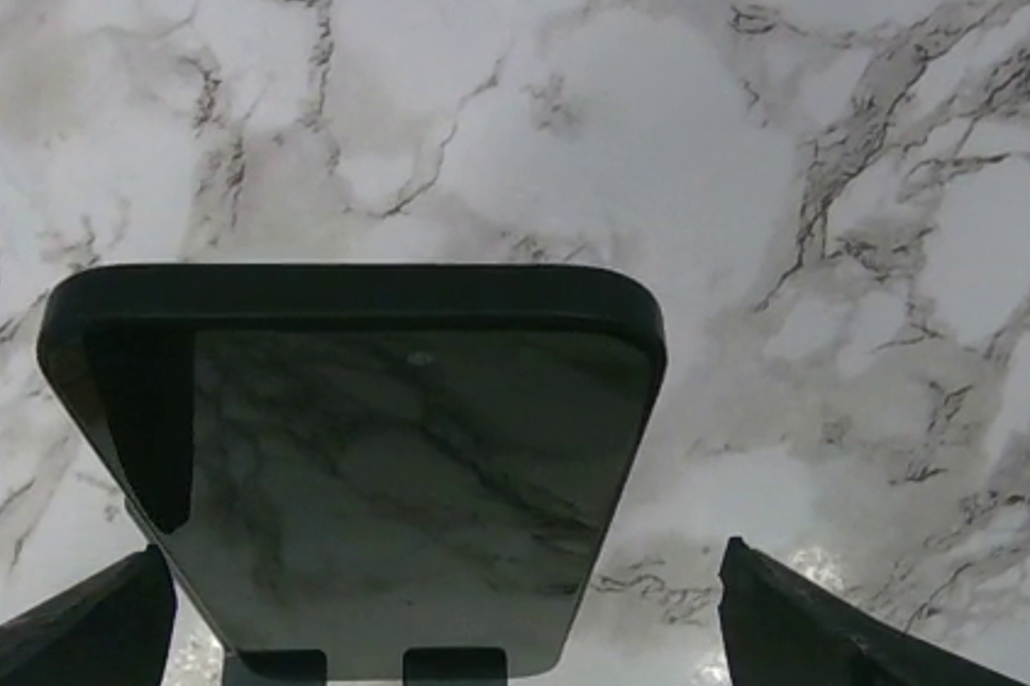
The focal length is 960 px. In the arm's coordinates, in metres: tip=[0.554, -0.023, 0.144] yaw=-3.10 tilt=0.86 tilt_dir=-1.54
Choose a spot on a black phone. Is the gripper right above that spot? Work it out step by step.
Black phone: at (369, 457)
Going straight down, the gripper lands at: (445, 569)
Offset right in the image ≈ -0.008 m
Offset up in the image ≈ 0.019 m
Image right, in the arm's axes = (cos(yaw), sin(yaw)) = (cos(-3.10), sin(-3.10)) = (-0.999, -0.042)
Image up, in the arm's axes = (-sin(yaw), cos(yaw)) = (0.042, -0.999)
Move = offset right × image right + offset up × image up = -0.008 × (-0.999, -0.042) + 0.019 × (0.042, -0.999) = (0.009, -0.019) m
Target = tip + move = (0.554, -0.023) + (0.009, -0.019) = (0.563, -0.042) m
Distance to move = √(0.009² + (-0.019)²) = 0.021 m
Lined up (within 0.02 m)? 0.021 ≥ 0.02, so no
